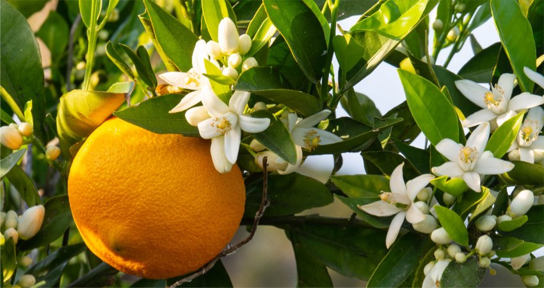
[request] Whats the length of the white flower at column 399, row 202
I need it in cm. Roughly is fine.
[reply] Around 3 cm, longest side.
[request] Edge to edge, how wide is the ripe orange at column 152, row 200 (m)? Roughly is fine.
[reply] About 0.07 m across.
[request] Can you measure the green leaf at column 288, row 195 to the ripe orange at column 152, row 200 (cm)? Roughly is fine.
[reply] About 10 cm apart.
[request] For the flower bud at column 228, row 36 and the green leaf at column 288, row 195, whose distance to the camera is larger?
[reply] The green leaf is further.
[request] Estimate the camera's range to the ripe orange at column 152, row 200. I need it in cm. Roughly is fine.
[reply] It's 42 cm away.
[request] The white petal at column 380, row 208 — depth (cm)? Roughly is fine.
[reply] The white petal at column 380, row 208 sits about 44 cm away.
